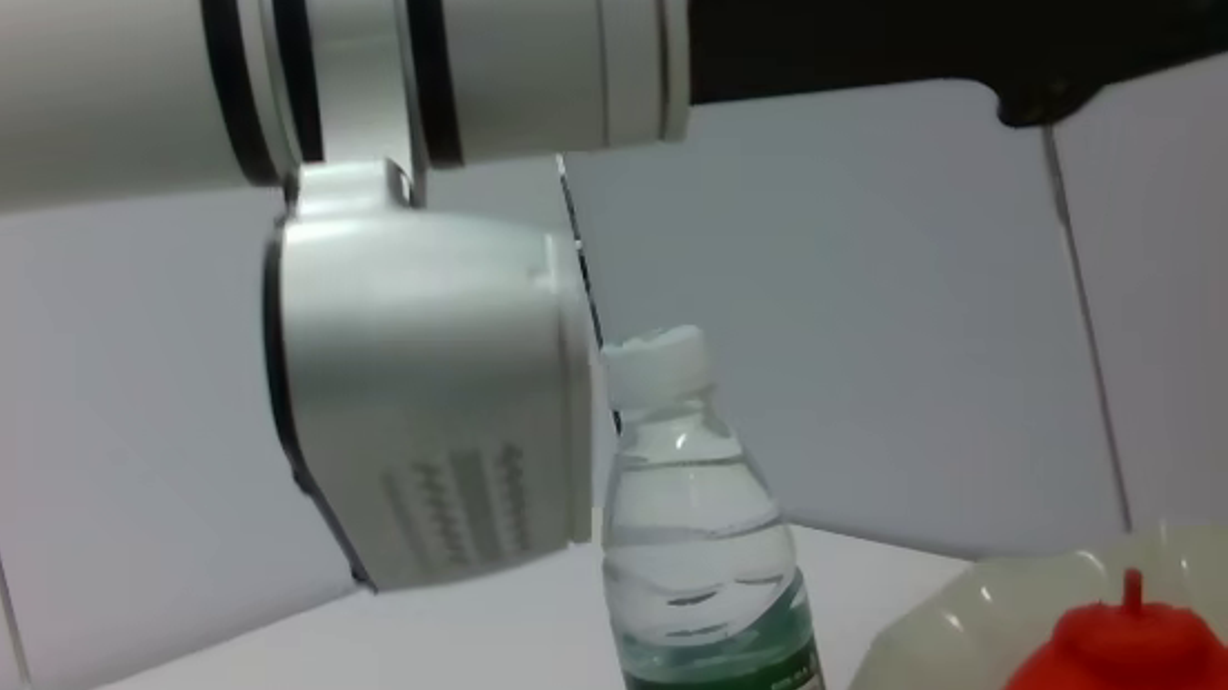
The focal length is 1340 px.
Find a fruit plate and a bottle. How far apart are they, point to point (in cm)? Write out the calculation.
Fruit plate: pixel (942, 668), depth ≈ 45.2 cm
Bottle: pixel (706, 579), depth ≈ 39.0 cm
Offset across the image ≈ 9.7 cm
Depth offset = 45.2 - 39.0 = 6.2 cm
Total distance = √(offset across the image² + depth offset²) = √(9.7² + 6.2²) = 11.5 cm
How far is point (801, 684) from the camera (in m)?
0.394
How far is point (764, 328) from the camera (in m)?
0.782
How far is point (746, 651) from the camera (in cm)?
38.8
